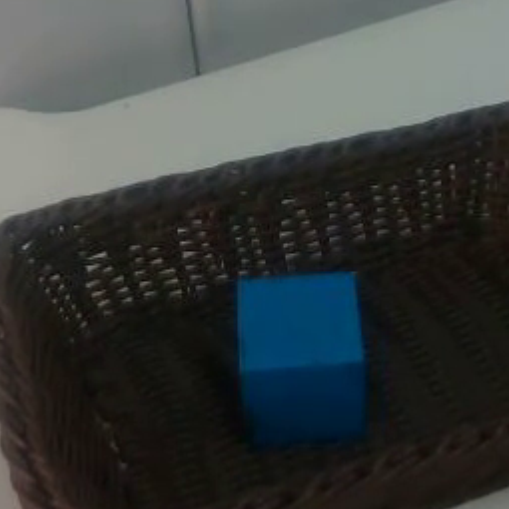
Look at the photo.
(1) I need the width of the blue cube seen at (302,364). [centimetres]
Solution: ~4.8 centimetres
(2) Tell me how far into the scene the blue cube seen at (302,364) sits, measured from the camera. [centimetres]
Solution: ~47.8 centimetres
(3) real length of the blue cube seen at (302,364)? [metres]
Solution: ~0.070 metres
